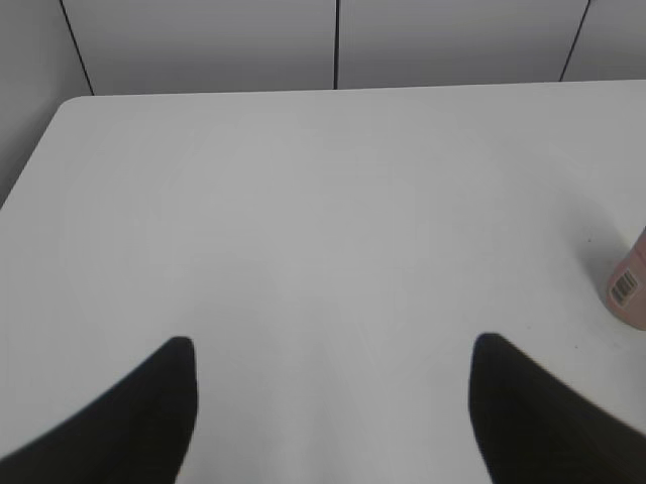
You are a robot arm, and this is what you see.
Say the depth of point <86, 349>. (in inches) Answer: 15.0
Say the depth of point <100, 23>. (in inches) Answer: 26.2
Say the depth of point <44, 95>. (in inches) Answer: 25.0
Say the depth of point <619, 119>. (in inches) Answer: 25.7
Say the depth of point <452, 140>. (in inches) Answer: 23.9
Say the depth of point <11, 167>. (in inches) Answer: 22.6
